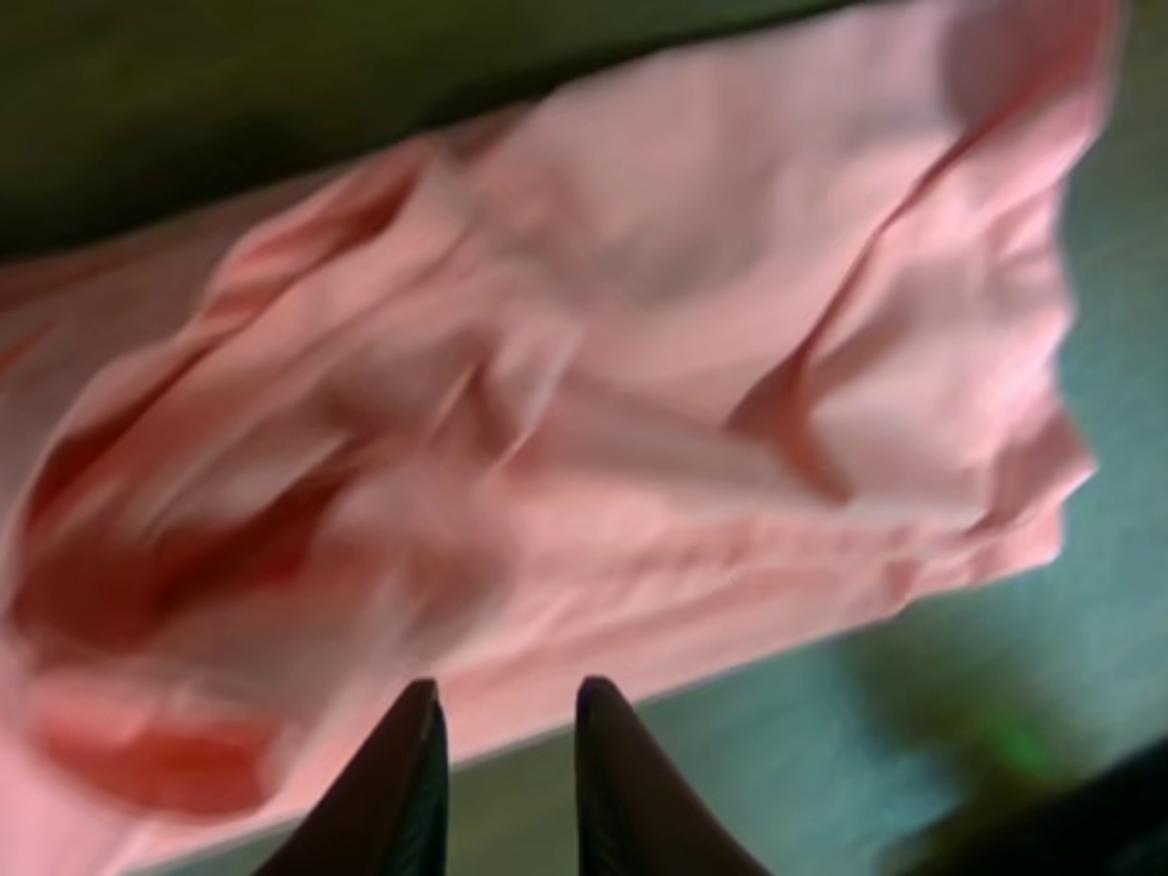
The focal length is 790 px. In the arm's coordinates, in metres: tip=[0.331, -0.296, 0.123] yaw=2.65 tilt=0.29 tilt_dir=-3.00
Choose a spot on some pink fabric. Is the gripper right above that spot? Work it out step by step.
Pink fabric: at (556, 402)
Spot straight below the gripper: (414, 457)
Gap right in the image ≈ 0.038 m
Gap up in the image ≈ 0.010 m
Image right, in the arm's axes = (cos(yaw), sin(yaw)) = (cos(2.65), sin(2.65)) = (-0.882, 0.472)
Image up, in the arm's axes = (-sin(yaw), cos(yaw)) = (-0.472, -0.882)
Move = gap right × image right + gap up × image up = 0.038 × (-0.882, 0.472) + 0.010 × (-0.472, -0.882) = (-0.038, 0.009) m
New position = tip + move = (0.331, -0.296) + (-0.038, 0.009) = (0.293, -0.287) m
Length of the move = √((-0.038)² + 0.009²) = 0.039 m
Lined up (within 0.02 m)? 0.039 ≥ 0.02, so no
